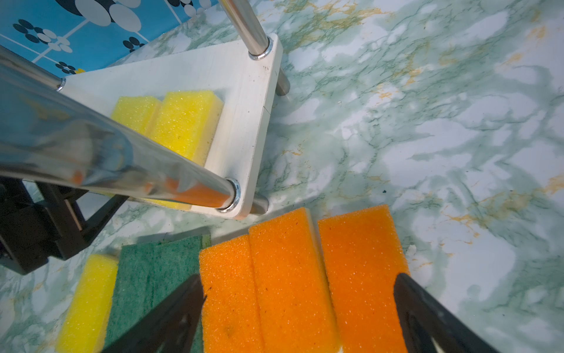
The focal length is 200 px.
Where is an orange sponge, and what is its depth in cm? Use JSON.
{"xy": [298, 322], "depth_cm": 17.3}
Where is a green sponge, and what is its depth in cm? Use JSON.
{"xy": [155, 266], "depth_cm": 24.6}
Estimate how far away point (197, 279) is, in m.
0.091
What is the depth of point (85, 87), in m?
0.350
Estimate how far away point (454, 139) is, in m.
0.194
